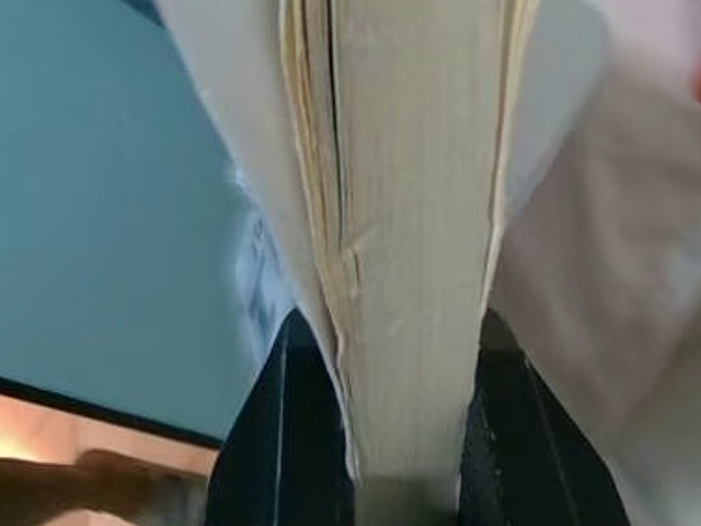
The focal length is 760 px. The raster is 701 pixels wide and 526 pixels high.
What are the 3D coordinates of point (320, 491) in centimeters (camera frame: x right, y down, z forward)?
(-0.3, 2.0, 6.6)

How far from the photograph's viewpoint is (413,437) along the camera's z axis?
0.07 m

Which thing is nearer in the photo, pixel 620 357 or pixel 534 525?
pixel 534 525

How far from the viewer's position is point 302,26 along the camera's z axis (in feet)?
0.22

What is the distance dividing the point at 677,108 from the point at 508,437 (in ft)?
0.78

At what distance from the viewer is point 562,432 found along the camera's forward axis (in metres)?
0.07

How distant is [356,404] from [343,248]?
15mm

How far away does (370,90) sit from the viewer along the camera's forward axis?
0.07 metres

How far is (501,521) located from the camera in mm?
68

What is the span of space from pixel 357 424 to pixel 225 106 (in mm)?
33

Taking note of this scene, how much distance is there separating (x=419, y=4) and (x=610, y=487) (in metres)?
0.05

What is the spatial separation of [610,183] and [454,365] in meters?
0.23

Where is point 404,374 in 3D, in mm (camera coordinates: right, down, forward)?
(5, 10, 73)

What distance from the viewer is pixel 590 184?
0.29m

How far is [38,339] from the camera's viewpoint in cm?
84.7

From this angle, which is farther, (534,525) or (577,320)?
(577,320)

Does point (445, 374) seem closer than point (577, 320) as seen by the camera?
Yes

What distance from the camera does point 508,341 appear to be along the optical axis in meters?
0.08

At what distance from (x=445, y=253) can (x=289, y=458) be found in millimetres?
23

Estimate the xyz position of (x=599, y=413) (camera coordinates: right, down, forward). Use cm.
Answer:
(11.1, 6.7, 34.4)

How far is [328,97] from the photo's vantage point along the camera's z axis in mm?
68
